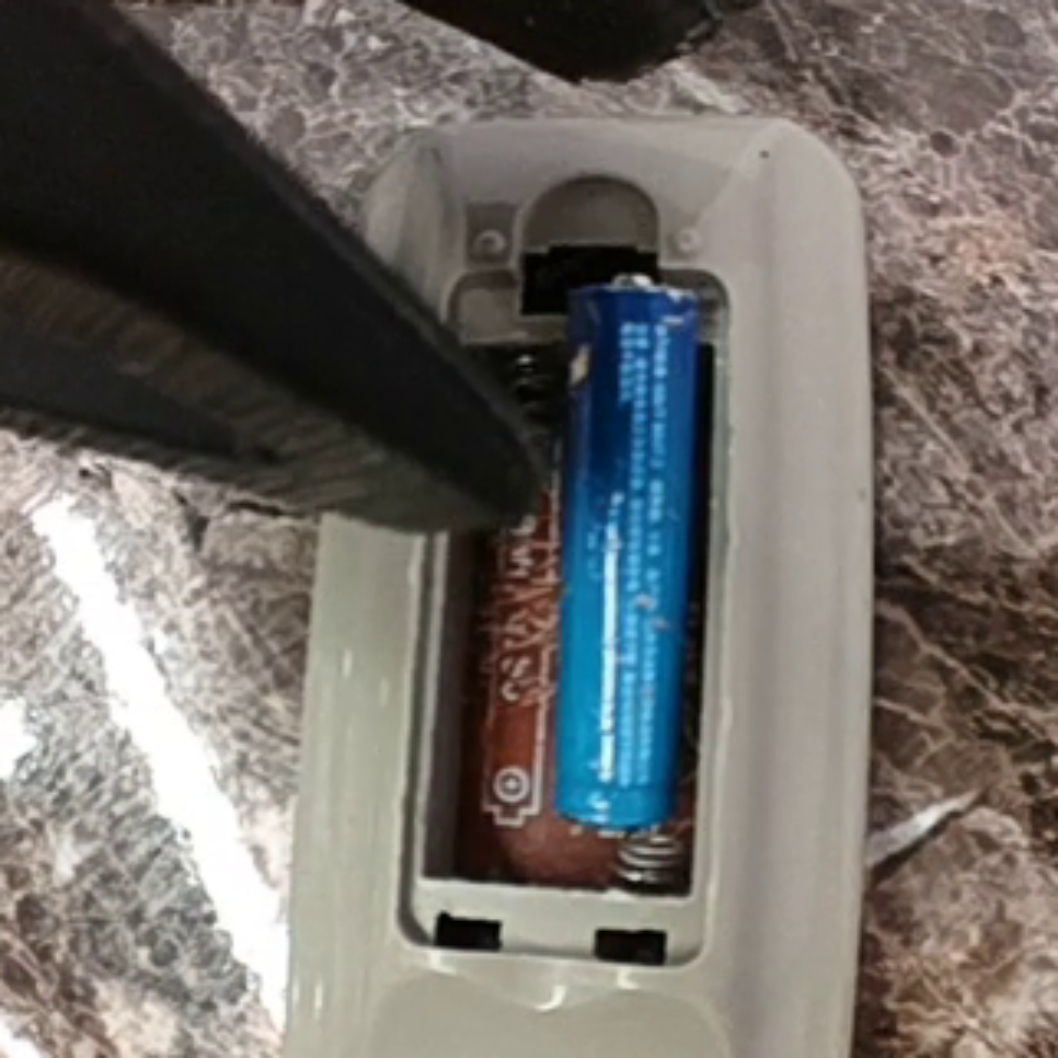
the battery span ... 4.3 centimetres.
measured depth of the battery ... 8.6 centimetres.
